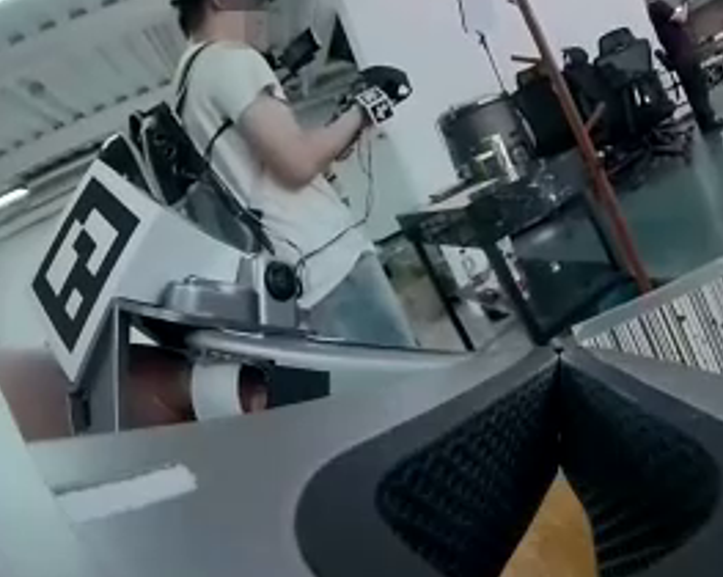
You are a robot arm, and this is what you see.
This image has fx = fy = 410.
Input: From where the camera stands, is point column 672, row 303 or point column 356, row 364 closer?
Output: point column 356, row 364
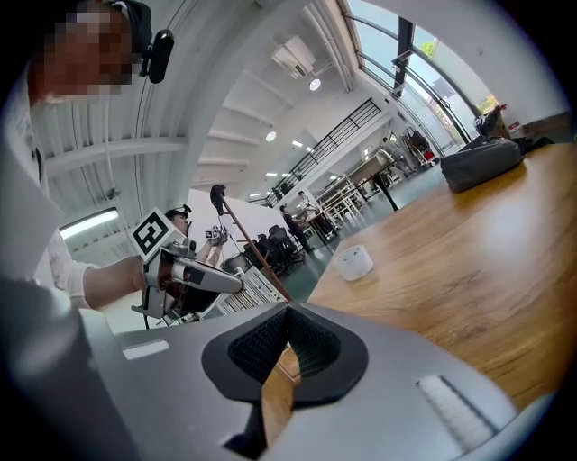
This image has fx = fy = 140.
Input: From where the camera stands, is point column 384, row 122 or point column 182, row 172 closer?
Output: point column 182, row 172
